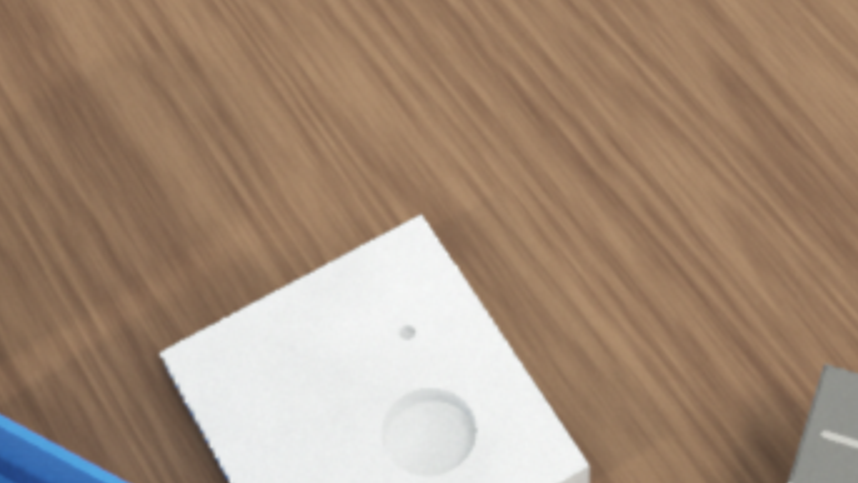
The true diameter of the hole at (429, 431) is 2 centimeters.
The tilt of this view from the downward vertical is 30°.
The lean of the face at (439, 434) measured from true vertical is 90°.
